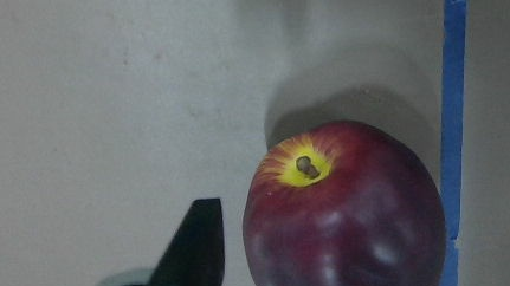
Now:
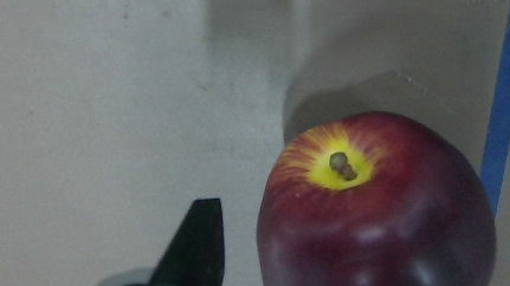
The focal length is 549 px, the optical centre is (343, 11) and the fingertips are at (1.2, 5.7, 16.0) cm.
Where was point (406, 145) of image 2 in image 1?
[357, 145]
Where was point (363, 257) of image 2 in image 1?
[324, 240]
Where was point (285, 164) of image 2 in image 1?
[262, 171]
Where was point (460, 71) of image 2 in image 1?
[410, 81]
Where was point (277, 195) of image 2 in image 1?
[255, 196]
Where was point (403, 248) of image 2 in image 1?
[357, 229]
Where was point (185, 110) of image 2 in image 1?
[182, 135]
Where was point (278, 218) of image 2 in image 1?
[256, 214]
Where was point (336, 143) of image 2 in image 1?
[303, 149]
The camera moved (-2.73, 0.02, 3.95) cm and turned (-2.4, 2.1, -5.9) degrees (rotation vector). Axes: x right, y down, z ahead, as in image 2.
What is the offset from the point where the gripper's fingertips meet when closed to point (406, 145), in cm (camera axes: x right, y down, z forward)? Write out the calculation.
Match in image 1: (357, 145)
Lens distortion: small
Corrected for the turn = (357, 145) rotated by (2.4, -2.1, 5.9) degrees = (324, 121)
Shift in x = 324 − 406 = -82 px
Pixels from centre = 324 − 343 = -19 px
Depth = (focal length × move right − pixels from centre × move ahead) / shift = (549 × (-2.73) − (-19) × 3.95) / (-82) = (-1498.77 − (-75.05)) / (-82) = -1423.72 / (-82) = 17.4 cm
Right of the camera = (x − centre x) × depth / focal length = (406 − 343) × 17.4 / 549 = 2.0 cm
Down from the camera = (y − centre y) × depth / focal length = (145 − 11) × 17.4 / 549 = 4.2 cm
From the fingertips = (right, down, depth) − fingertips = (2.0, 4.2, 17.4) − (1.2, 5.7, 16.0) = (0.8, -1.5, 1.4) cm
Between the fingers? maybe
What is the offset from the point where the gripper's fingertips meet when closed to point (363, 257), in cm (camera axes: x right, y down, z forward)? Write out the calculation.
Match in image 1: (324, 240)
Lens distortion: small
Corrected for the turn = (324, 240) rotated by (2.4, -2.1, 5.9) degrees = (282, 210)
Shift in x = 282 − 363 = -81 px
Pixels from centre = 282 − 343 = -61 px
Depth = (focal length × move right − pixels from centre × move ahead) / shift = (549 × (-2.73) − (-61) × 3.95) / (-81) = (-1498.77 − (-240.95)) / (-81) = -1257.82 / (-81) = 15.5 cm
Right of the camera = (x − centre x) × depth / focal length = (363 − 343) × 15.5 / 549 = 0.6 cm
Down from the camera = (y − centre y) × depth / focal length = (257 − 11) × 15.5 / 549 = 6.9 cm
From the fingertips = (right, down, depth) − fingertips = (0.6, 6.9, 15.5) − (1.2, 5.7, 16.0) = (-0.6, 1.2, -0.5) cm
Between the fingers? maybe
